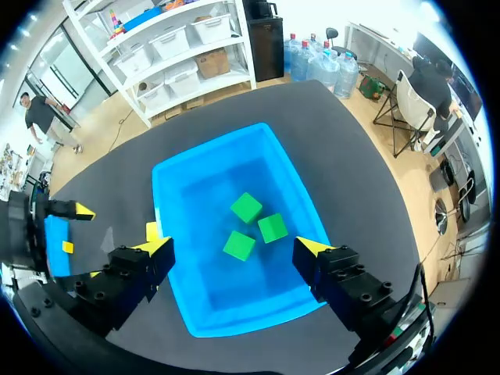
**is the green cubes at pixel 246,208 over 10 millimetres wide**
Yes.

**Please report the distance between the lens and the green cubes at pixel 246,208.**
20.3 centimetres.

